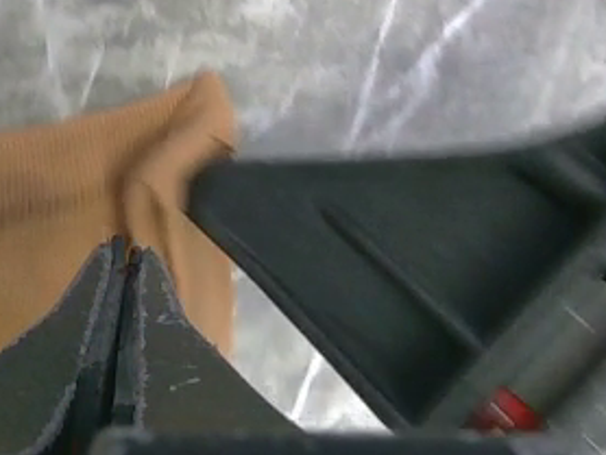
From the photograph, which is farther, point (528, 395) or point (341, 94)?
point (341, 94)

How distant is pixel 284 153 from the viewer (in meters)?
0.262

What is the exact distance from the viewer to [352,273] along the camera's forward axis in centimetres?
19.3

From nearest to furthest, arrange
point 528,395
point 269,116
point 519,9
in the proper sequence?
point 528,395
point 269,116
point 519,9

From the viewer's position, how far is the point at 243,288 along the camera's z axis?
0.863 feet

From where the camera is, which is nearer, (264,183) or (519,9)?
(264,183)

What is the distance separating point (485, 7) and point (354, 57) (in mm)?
70

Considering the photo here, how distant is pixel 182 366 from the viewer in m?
0.091

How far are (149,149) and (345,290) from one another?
6.4 cm

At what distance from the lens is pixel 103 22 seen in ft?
0.672

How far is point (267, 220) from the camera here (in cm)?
19.7

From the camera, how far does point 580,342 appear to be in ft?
0.581

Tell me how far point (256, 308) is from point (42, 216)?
0.089 m

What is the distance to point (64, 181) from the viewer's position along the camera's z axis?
0.203m

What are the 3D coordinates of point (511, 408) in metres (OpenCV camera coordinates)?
(0.040, 0.035, 0.177)

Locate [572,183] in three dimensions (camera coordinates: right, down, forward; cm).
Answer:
(5.2, -0.9, 17.9)

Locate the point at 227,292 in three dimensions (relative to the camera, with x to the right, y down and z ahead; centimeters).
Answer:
(-2.2, 1.9, 24.9)

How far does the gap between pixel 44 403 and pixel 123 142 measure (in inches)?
5.57

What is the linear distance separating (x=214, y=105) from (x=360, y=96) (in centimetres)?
6.5

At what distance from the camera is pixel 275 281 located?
0.196 m

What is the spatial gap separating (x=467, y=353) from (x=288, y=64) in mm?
108

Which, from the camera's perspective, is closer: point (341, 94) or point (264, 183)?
point (264, 183)

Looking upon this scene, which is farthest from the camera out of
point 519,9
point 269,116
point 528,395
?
point 519,9
